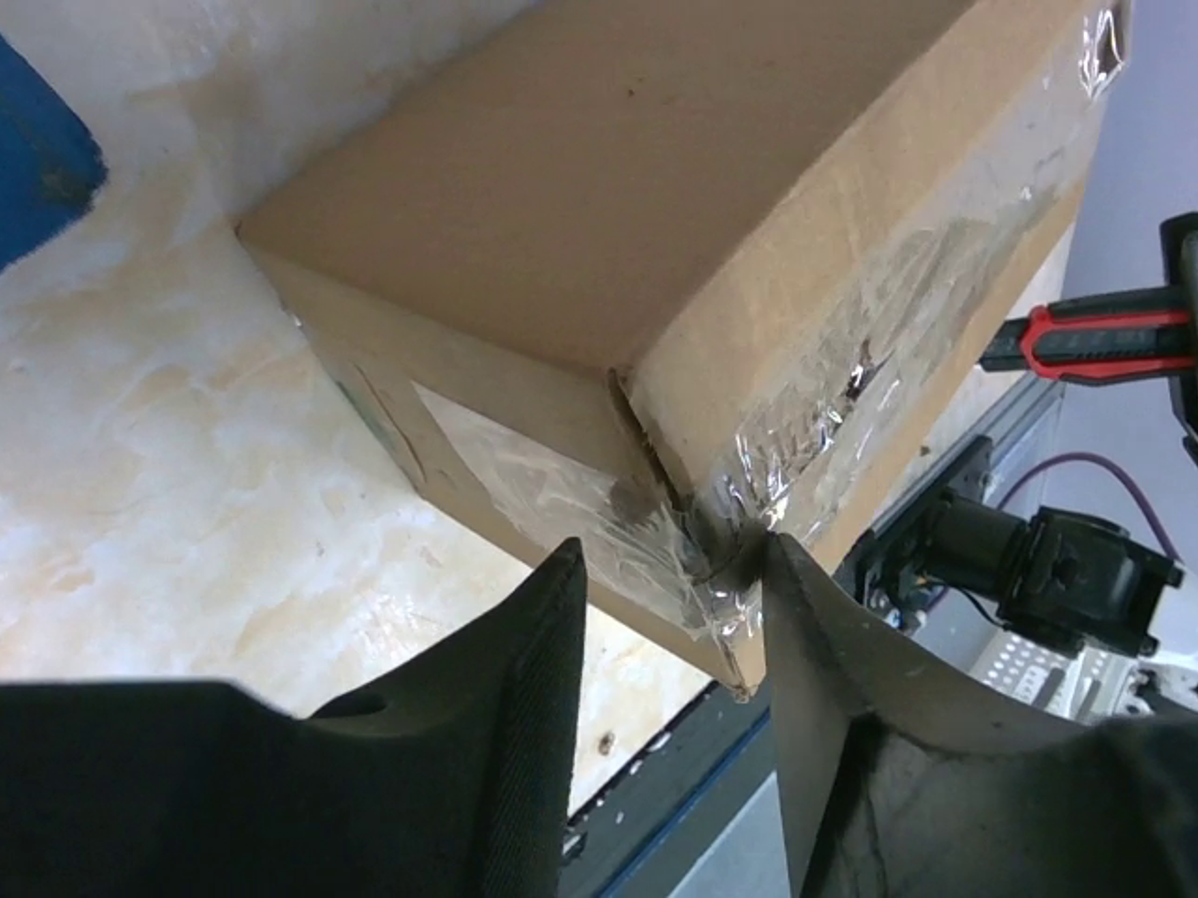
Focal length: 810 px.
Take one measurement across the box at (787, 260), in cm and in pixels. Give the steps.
Actual span ≈ 14.3 cm
Opposite edges: (476, 51), (961, 377)
Apparent span = √((961 - 476)² + (377 - 51)²) = 584 px
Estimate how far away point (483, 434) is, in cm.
15.3
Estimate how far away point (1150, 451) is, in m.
0.775
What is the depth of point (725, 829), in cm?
48.3
